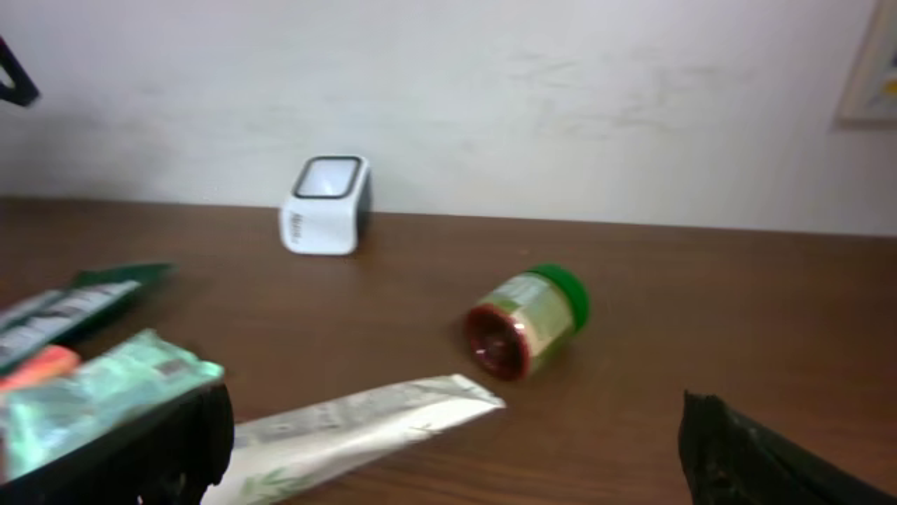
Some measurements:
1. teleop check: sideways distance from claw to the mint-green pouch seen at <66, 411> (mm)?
246 millimeters to the left
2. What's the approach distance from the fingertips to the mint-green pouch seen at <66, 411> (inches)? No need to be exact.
6 inches
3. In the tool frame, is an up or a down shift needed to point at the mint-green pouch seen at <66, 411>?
down
